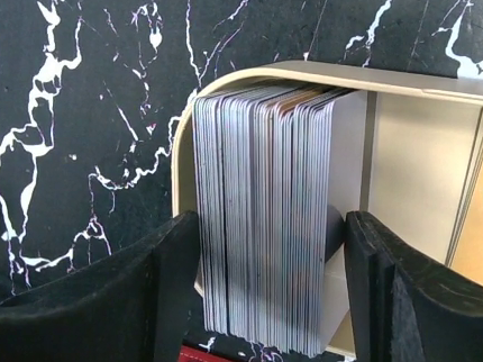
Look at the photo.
am i left of the tan tray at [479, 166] -> Yes
How far ahead of the fingertips is the tan tray, measured along the gripper's pointing direction, in cm? Tell me briefly. -> 2.2cm or so.
